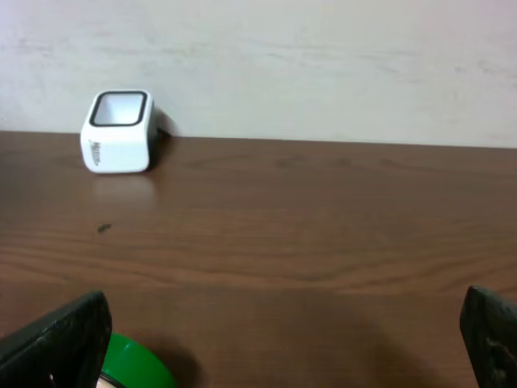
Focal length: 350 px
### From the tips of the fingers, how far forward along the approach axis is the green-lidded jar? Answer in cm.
6.0 cm

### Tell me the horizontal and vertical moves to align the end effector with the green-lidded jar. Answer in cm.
left 7.9 cm; down 9.6 cm

